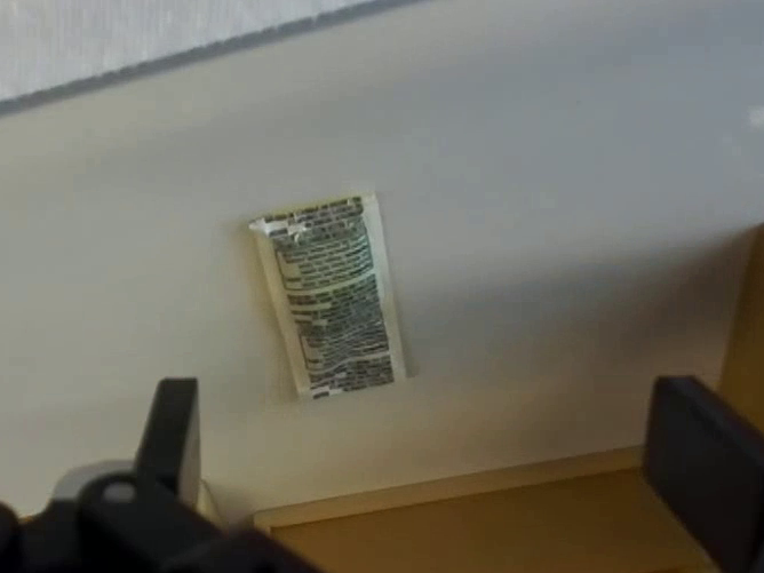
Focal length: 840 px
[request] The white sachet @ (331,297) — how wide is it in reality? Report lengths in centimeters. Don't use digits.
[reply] four centimetres
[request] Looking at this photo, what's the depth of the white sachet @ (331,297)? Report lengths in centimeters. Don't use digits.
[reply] twenty-six centimetres
